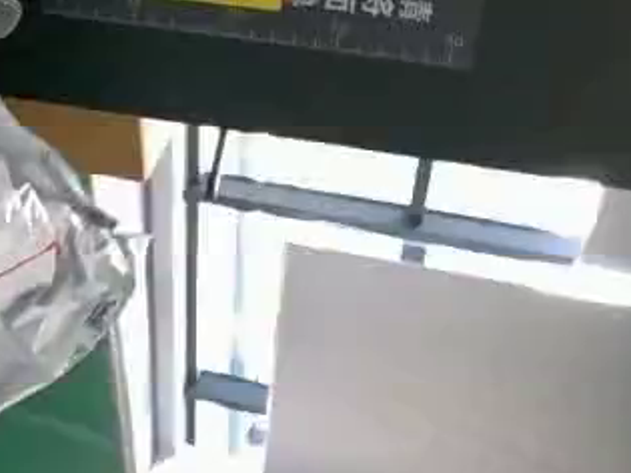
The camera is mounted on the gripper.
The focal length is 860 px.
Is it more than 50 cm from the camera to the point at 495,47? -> Nope.
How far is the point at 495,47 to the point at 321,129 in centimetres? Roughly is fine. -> 8
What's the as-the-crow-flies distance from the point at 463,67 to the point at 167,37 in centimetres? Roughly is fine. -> 13
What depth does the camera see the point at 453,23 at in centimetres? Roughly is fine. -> 36
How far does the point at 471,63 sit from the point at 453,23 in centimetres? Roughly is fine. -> 2
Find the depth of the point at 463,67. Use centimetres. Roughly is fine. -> 37
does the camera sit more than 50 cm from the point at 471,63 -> Nope.
